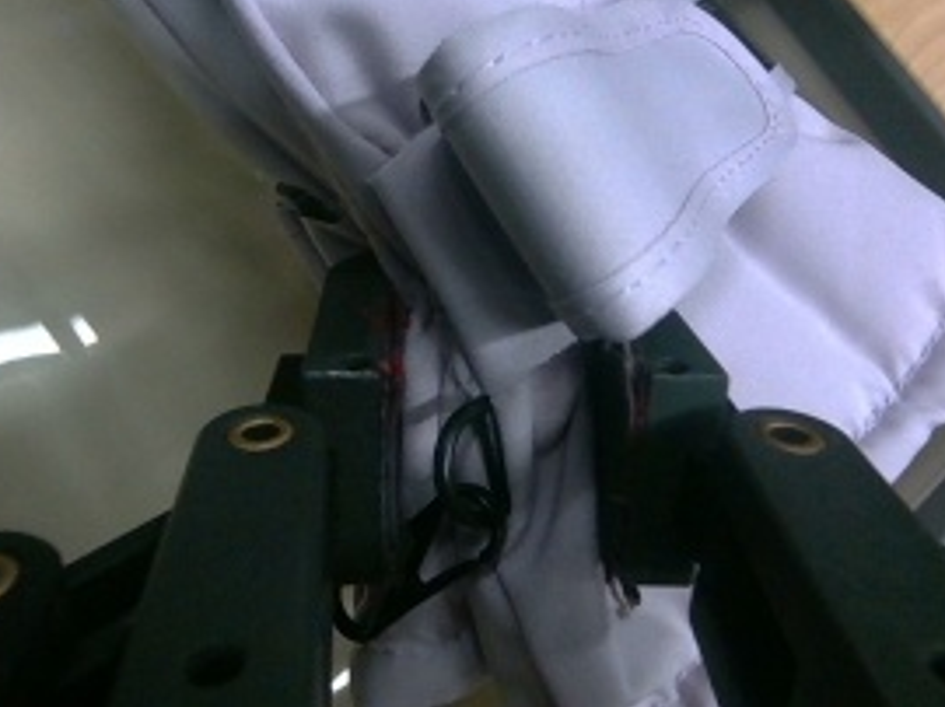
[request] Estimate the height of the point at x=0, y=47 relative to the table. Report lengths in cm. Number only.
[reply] 0.0
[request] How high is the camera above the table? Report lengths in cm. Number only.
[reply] 16.8
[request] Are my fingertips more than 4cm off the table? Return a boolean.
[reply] True
